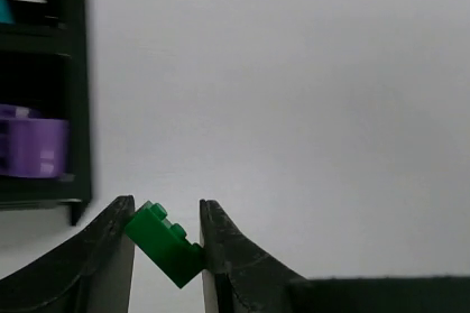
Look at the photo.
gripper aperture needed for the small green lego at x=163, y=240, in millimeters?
13 millimeters.
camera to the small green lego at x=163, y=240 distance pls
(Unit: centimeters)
12.9 centimeters.
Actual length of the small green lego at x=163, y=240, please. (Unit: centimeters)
2.6 centimeters.
